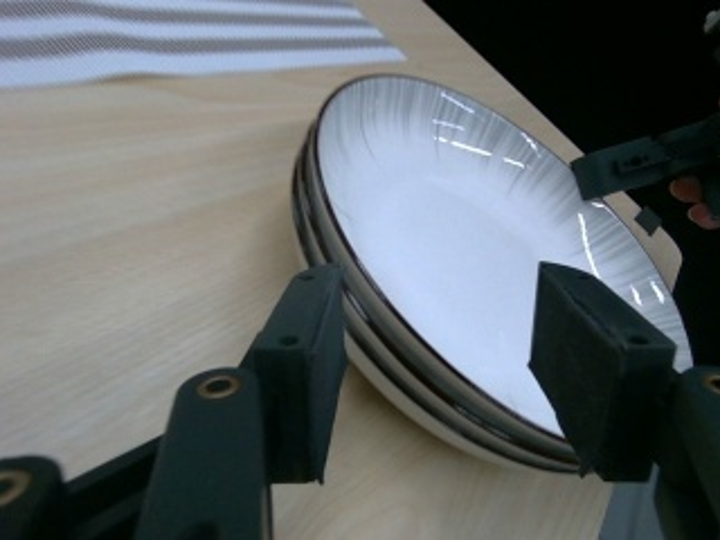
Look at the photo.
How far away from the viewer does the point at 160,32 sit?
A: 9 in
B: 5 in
A

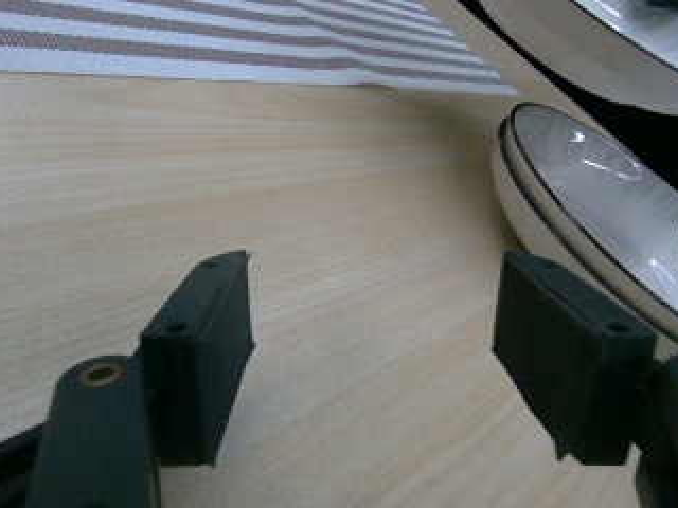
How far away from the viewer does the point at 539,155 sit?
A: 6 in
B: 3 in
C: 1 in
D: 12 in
D

